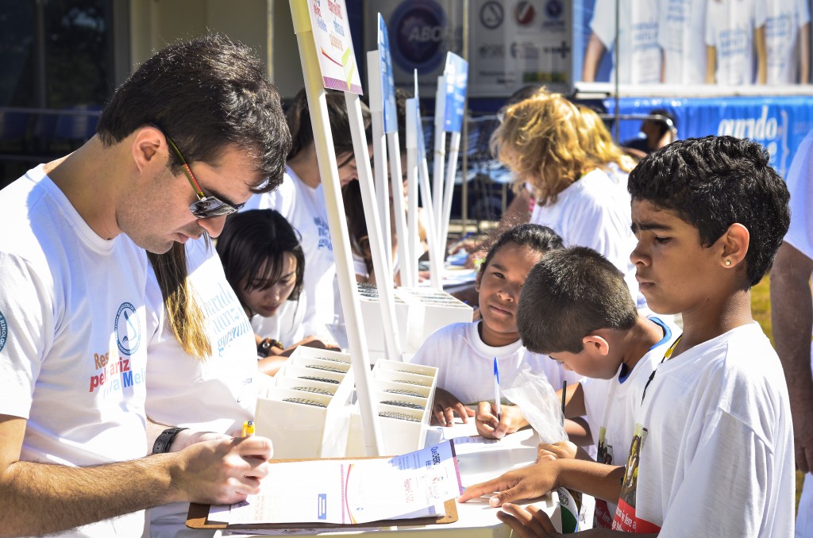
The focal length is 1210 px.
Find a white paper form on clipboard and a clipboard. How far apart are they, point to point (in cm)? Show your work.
White paper form on clipboard: at (354, 489), depth ≈ 142.7 cm
Clipboard: at (203, 514), depth ≈ 138.7 cm
Offset in the image plane ≈ 17.4 cm
Depth offset = 142.7 - 138.7 = 4.0 cm
Total distance = √(offset in the image plane² + depth offset²) = √(17.4² + 4.0²) = 17.9 cm
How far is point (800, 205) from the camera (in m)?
1.935
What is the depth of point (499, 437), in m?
1.798
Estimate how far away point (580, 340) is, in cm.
170.5
